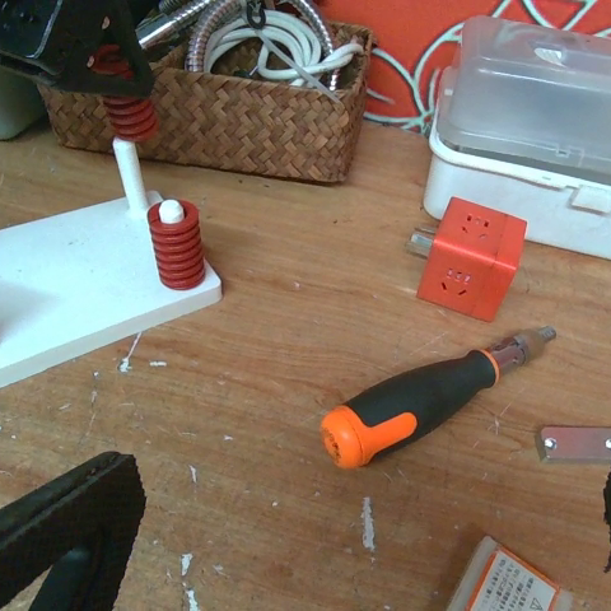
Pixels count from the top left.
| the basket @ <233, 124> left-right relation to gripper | left |
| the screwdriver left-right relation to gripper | right |
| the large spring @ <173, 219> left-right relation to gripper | left |
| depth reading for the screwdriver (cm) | 26.8 |
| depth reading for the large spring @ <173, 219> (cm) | 29.2 |
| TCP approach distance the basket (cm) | 34.9 |
